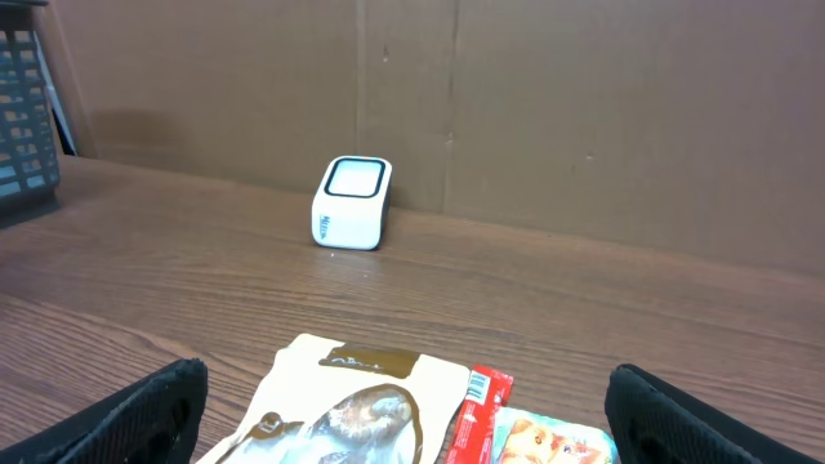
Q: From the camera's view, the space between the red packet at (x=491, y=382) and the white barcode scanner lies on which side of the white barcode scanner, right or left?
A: Right.
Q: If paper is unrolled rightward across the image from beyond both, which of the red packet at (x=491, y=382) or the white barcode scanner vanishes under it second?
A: The red packet.
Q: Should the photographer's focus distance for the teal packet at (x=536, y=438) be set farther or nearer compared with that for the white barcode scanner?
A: Nearer.
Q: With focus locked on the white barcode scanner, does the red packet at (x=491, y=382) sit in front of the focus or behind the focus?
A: In front of the focus.
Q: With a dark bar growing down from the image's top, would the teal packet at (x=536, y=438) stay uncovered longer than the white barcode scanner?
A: Yes.
